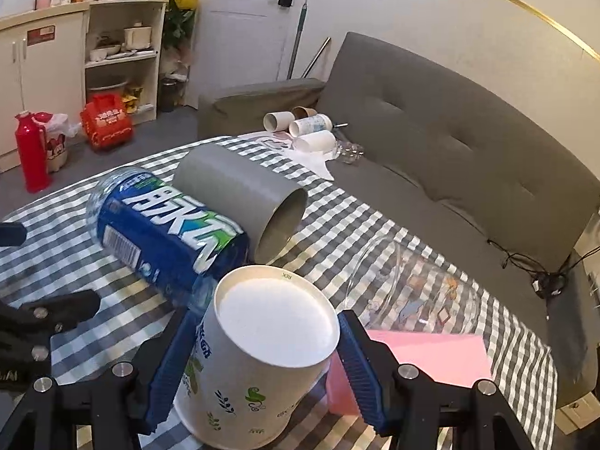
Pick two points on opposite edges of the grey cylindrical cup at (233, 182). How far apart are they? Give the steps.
Physical size ≈ 11.4 cm
Endpoints: (196, 147), (291, 236)
Apparent size = √((291 - 196)² + (236 - 147)²) = 130 px
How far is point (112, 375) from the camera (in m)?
0.068
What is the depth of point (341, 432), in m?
0.147
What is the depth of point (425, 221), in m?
0.747
